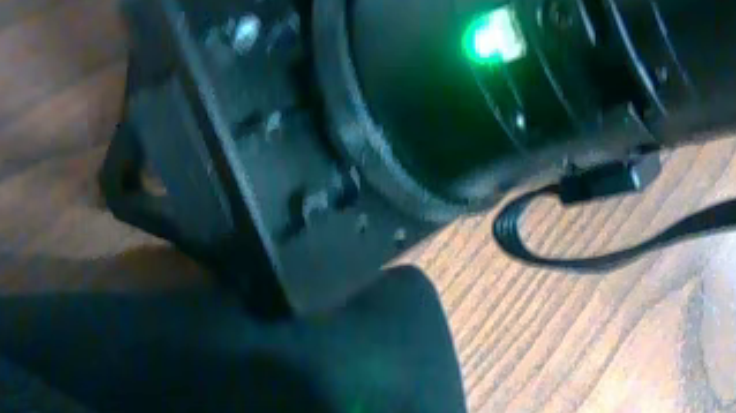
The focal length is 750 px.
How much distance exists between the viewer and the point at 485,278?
0.864 feet

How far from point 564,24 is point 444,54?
21mm

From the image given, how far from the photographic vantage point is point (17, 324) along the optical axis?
0.184m

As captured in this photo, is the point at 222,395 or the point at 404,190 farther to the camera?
the point at 222,395

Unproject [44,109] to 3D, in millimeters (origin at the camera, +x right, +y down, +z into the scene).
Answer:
(-94, -28, 227)

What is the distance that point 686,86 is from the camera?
4.08 inches

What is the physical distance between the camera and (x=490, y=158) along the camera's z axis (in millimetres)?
128

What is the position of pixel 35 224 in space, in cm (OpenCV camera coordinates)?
(-9.2, 0.5, 21.7)

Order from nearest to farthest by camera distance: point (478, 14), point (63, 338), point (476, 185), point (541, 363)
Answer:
point (478, 14) < point (476, 185) < point (63, 338) < point (541, 363)

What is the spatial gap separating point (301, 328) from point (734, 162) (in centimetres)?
22.6

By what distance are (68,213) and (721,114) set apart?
0.587 ft

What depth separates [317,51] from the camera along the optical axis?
0.138 m

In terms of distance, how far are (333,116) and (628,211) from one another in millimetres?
195

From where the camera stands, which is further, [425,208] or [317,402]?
[317,402]

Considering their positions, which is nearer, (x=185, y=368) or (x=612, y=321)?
(x=185, y=368)

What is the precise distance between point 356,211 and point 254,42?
36 mm

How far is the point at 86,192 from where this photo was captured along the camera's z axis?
0.224m

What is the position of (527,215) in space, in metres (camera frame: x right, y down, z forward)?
(0.060, 0.003, 0.278)

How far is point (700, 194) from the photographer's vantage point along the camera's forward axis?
31.2 centimetres

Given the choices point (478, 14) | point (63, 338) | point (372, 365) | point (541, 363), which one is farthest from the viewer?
point (541, 363)

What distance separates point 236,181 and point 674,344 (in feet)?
0.713

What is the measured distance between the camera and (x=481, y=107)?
4.75 inches

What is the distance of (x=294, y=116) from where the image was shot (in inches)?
5.44
